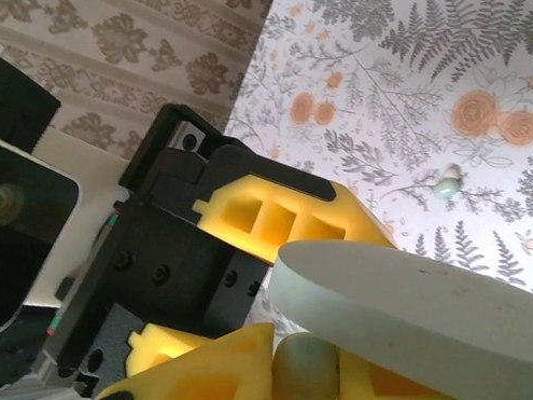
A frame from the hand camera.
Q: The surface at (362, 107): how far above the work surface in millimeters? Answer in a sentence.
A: It's 0 millimeters up.
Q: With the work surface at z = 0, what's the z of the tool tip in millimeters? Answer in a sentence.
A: The tips are 271 millimeters up.
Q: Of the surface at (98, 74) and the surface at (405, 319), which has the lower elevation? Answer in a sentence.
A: It's the surface at (98, 74).
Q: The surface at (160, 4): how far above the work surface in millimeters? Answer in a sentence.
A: It's 120 millimeters up.
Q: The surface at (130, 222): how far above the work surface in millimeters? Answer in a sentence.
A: Its height is 288 millimeters.
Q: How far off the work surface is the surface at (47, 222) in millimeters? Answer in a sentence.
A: Its height is 314 millimeters.
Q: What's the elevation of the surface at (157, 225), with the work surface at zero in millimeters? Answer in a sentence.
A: It's 279 millimeters up.
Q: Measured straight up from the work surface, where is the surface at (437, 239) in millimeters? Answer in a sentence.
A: Its height is 0 millimeters.
